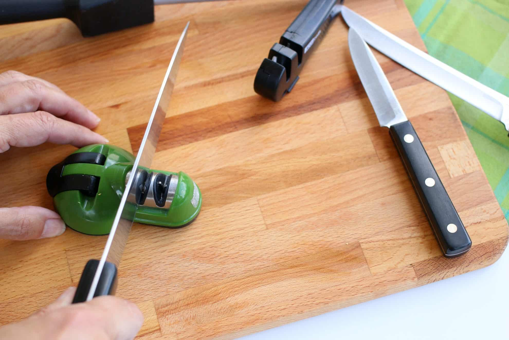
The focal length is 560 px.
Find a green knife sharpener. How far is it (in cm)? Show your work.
Position in the image: (106, 188)
Edges: (46, 181), (200, 202)
Apparent size = √((200 - 46)² + (202 - 181)²) = 155 px
Physical size ≈ 11.0 cm
Distance = focal length · physical size / apparent size = 560 · 11.0 / 155 = 39.7 cm
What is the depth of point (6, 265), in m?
0.409
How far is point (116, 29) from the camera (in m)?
0.478
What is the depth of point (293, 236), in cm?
41.6
